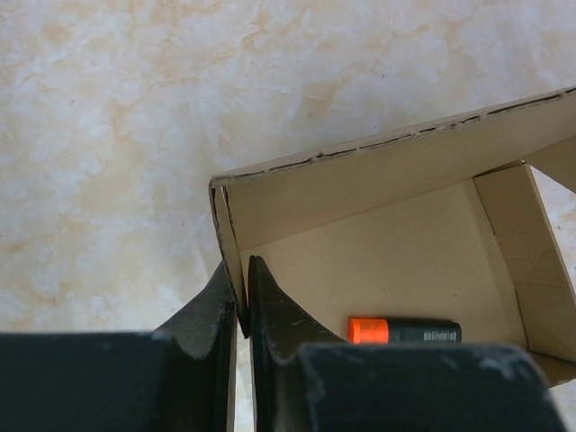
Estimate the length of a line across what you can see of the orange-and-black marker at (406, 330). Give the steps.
Physical size ≈ 10.8 cm
Edges: (349, 330), (460, 330)
Size in pixels = 460 - 349 = 111 px
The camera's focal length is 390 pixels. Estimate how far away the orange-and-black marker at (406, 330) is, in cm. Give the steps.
Depth = focal length · physical size / size in pixels = 390 · 10.8 / 111 = 37.9 cm
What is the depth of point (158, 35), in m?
0.383
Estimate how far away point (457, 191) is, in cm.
38.6
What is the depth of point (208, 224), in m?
0.372
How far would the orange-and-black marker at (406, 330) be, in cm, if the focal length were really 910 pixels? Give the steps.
Depth = focal length · physical size / size in pixels = 910 · 10.8 / 111 = 88.5 cm
